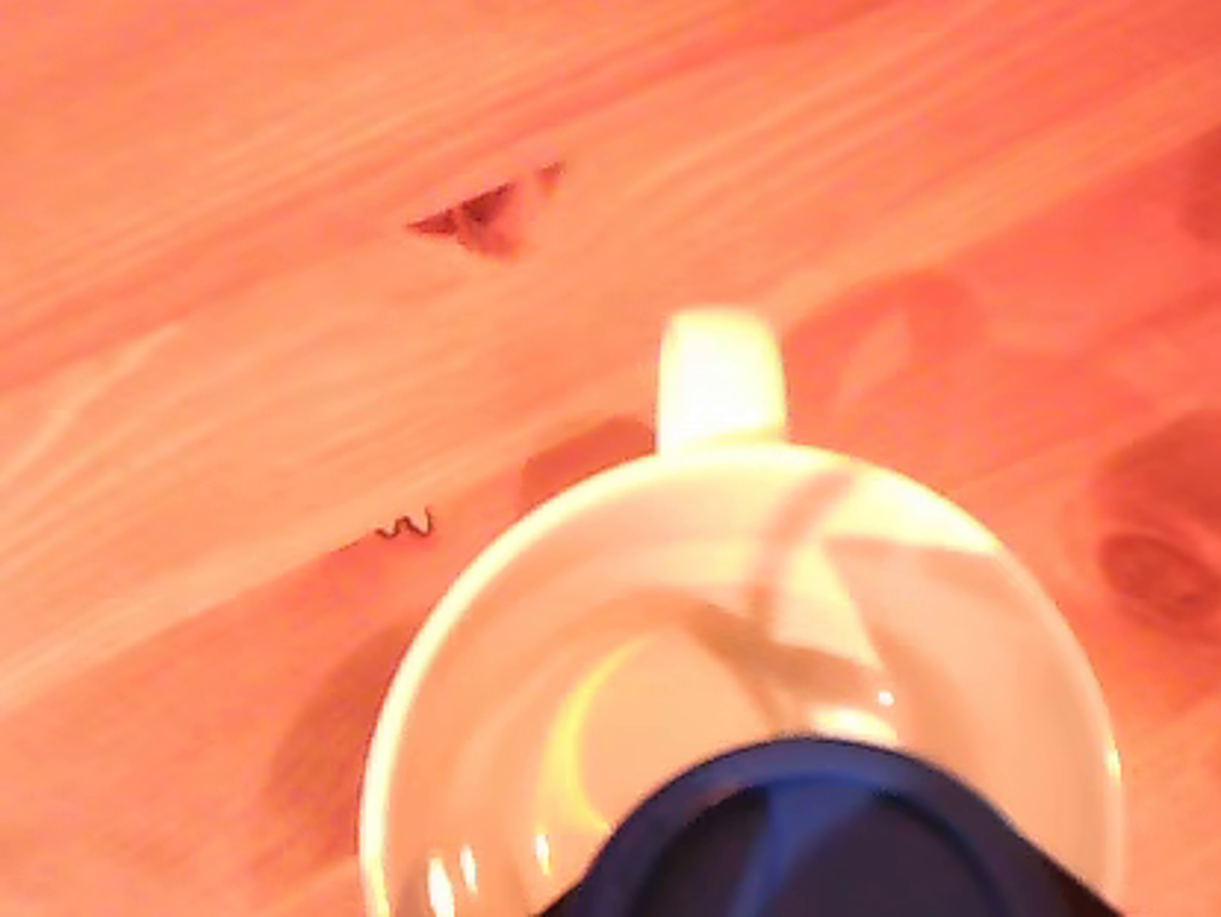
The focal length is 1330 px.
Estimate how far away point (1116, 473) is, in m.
0.246
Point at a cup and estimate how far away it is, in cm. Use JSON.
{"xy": [738, 588], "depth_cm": 18.6}
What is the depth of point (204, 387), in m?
0.229
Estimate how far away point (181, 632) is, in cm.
22.0
